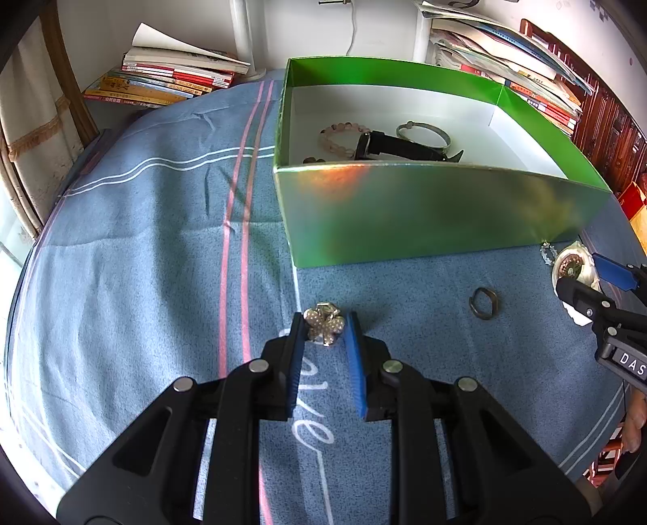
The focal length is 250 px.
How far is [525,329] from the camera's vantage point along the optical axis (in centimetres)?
11.9

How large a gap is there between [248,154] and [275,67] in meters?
0.375

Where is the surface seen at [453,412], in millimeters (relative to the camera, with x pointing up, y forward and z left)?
(-49, 58, -41)

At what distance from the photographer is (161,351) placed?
119 mm

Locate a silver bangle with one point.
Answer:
(425,131)

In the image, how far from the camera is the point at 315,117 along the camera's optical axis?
243 millimetres

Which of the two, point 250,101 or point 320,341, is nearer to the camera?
point 320,341

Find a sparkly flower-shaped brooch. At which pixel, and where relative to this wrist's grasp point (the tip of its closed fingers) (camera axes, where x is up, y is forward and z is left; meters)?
(324, 325), offset (-0.001, -0.006, -0.001)

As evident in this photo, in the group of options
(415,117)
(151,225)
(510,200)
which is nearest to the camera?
(510,200)

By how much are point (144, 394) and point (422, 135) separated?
328 millimetres

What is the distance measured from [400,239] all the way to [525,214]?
88mm

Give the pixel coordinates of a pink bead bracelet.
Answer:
[340,137]

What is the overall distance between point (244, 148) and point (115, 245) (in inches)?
6.11

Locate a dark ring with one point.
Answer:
(483, 303)

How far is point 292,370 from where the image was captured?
0.079 metres

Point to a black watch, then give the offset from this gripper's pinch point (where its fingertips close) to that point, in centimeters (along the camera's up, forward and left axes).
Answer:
[396,148], offset (12.7, 5.9, -6.2)

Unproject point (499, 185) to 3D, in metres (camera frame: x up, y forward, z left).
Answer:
(0.035, 0.095, -0.086)

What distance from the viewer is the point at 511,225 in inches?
4.92

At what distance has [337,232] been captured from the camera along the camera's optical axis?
4.72 inches

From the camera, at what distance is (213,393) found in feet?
0.225

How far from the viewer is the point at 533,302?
0.129 metres
